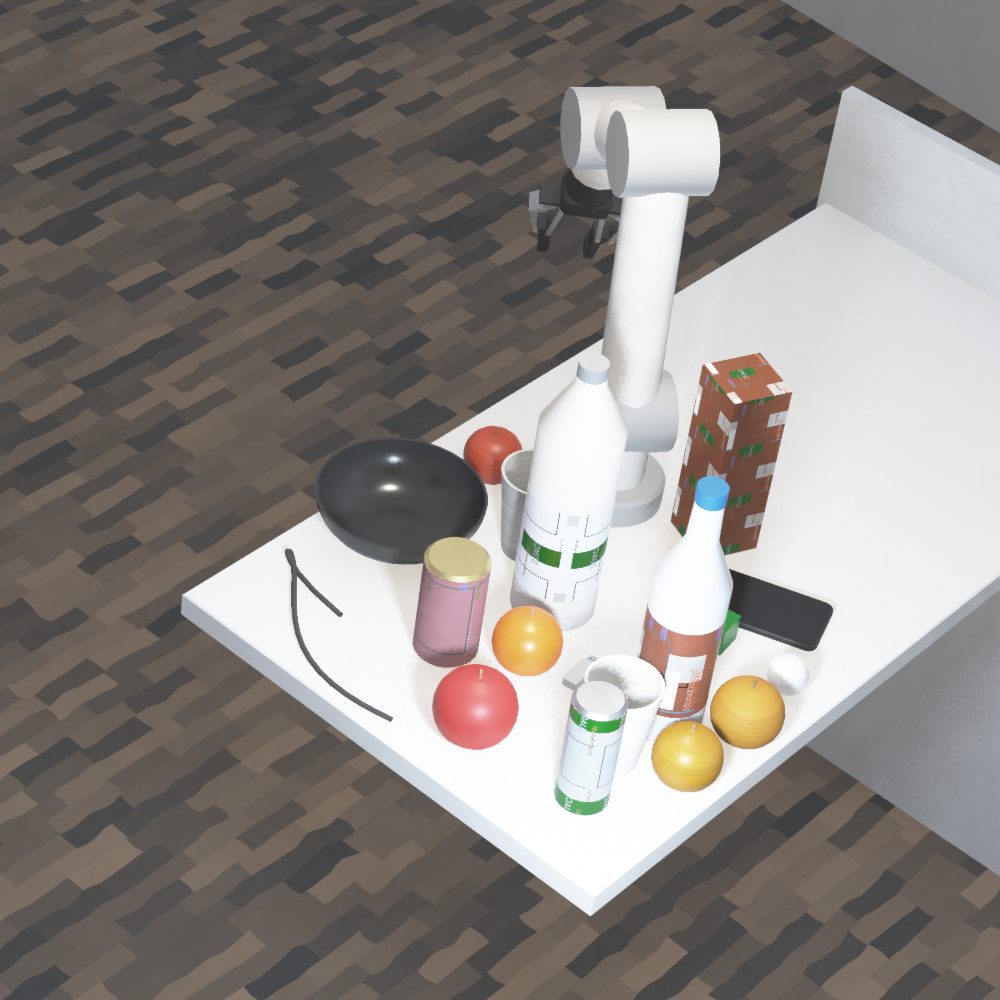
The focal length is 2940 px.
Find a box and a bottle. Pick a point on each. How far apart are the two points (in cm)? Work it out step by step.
Box: at (734, 444), depth: about 299.1 cm
Bottle: at (689, 611), depth: about 275.4 cm
Gap in the image plane: about 17.2 cm
Depth gap = 299.1 - 275.4 = 23.7 cm
Total distance = sqrt(gap in the image plane^2 + depth gap^2) = sqrt(17.2^2 + 23.7^2) = 29.3 cm
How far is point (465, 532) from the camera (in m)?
3.045
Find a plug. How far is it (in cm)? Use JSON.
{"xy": [578, 673], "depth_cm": 292.0}
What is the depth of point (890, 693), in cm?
393.3
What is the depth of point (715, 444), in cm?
300.5
